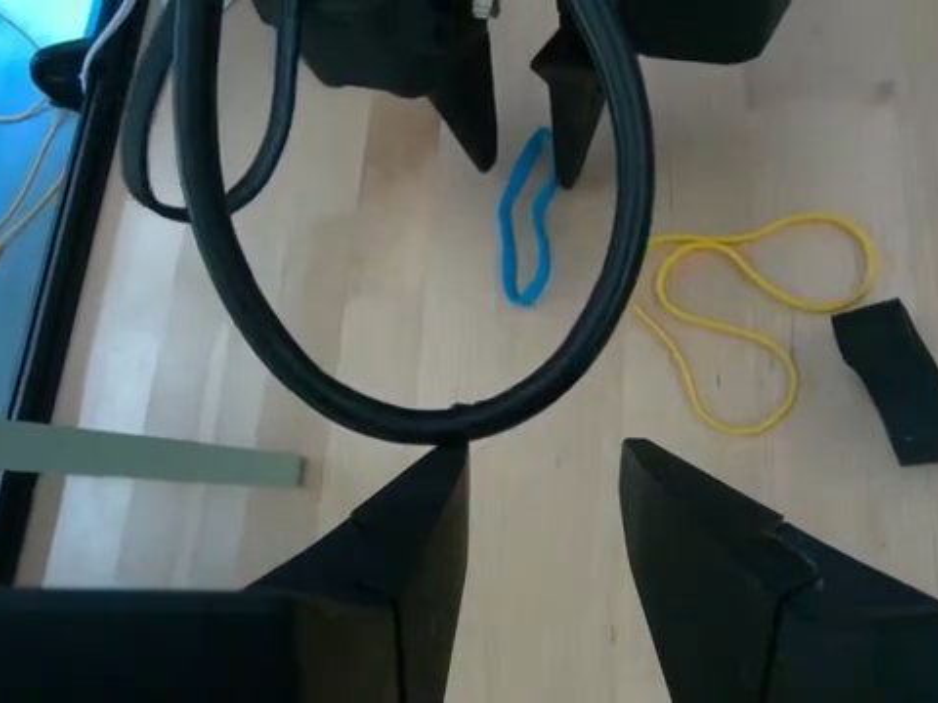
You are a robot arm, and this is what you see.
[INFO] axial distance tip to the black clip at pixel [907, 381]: 7.0 cm
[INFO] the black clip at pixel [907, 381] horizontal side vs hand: right
